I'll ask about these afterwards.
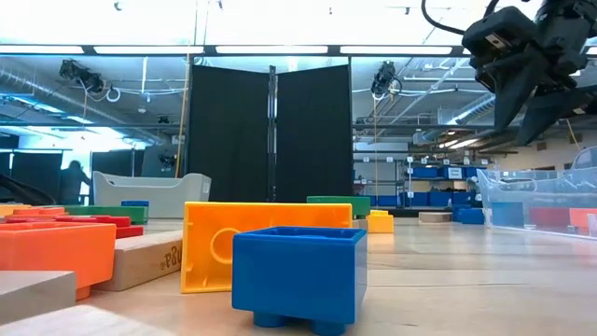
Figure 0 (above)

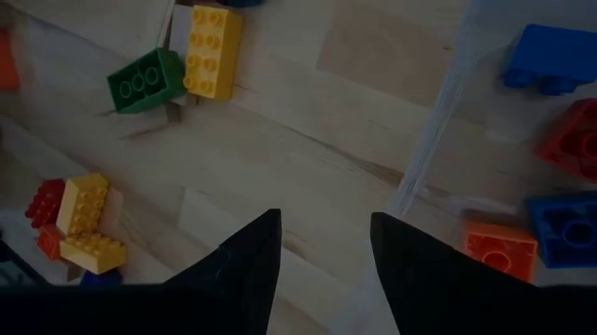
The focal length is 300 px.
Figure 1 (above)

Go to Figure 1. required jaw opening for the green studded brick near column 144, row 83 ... 3.8 centimeters
